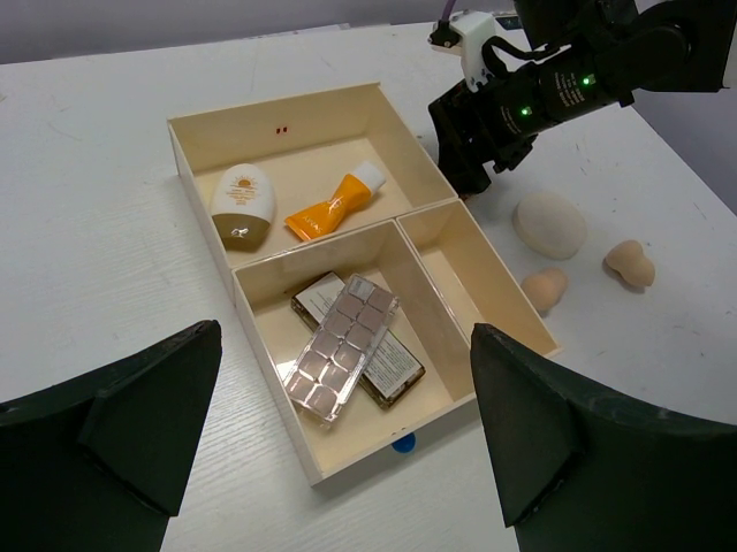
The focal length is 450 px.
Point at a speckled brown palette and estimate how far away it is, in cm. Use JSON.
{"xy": [326, 373], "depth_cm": 36.6}
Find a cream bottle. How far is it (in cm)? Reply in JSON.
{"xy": [244, 201], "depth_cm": 43.0}
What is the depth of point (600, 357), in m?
0.465
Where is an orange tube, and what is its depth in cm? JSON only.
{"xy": [313, 223], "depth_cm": 44.4}
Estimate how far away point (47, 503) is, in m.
0.069
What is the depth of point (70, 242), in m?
0.406
